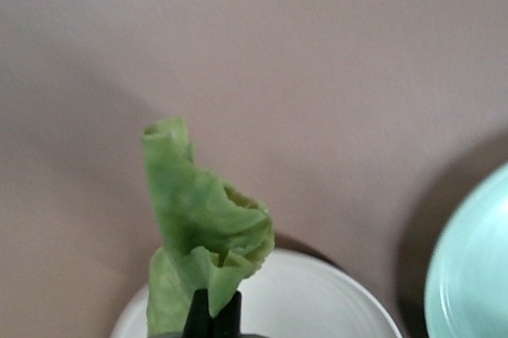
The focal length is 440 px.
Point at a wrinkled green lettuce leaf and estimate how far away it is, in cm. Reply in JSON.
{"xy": [216, 230], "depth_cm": 14.6}
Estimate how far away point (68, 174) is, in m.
0.286
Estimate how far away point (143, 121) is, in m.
0.277
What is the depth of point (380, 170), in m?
0.275
